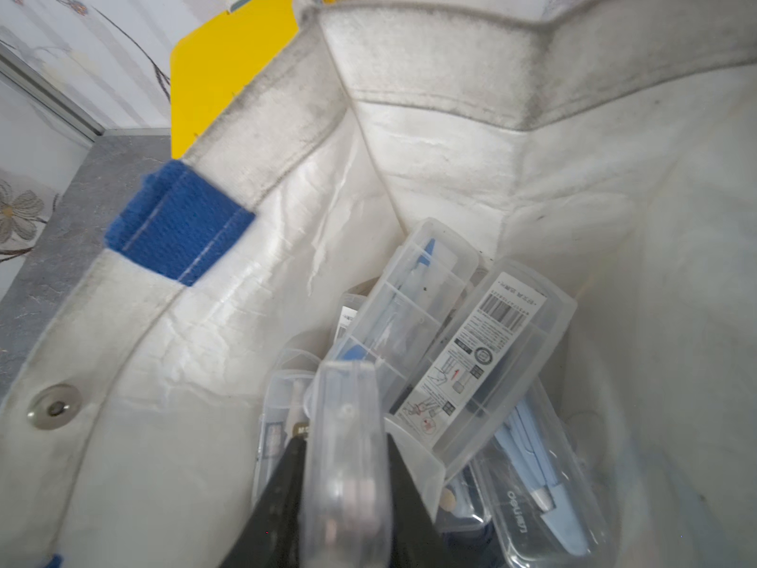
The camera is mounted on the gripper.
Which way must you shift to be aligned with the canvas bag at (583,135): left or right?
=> right
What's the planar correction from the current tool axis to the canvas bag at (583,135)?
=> right: 7.4 cm; up: 8.0 cm
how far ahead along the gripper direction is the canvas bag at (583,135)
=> 4.3 cm
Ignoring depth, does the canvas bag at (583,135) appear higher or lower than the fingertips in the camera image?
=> higher
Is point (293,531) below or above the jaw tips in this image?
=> below
